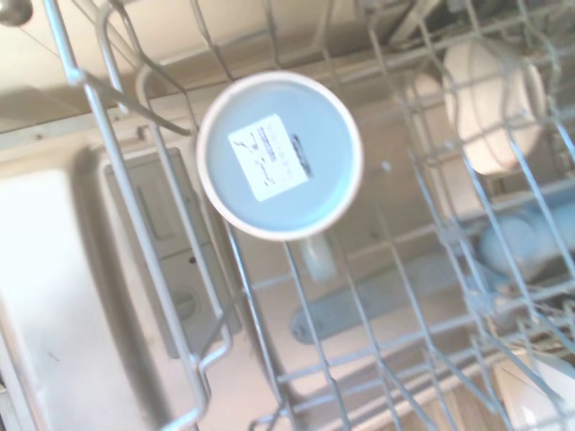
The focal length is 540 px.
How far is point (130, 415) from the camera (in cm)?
51.3
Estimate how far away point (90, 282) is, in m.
0.514
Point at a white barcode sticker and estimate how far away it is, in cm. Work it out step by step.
Position in the image: (264, 150)
Edge pixels: (253, 123), (284, 190)
Apparent size = sqrt((284 - 253)**2 + (190 - 123)**2) = 74 px
Real size ~ 3.5 cm
Depth = focal length * real size / apparent size = 540 * 3.5 / 74 = 25.5 cm
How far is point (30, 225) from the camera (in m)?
0.505
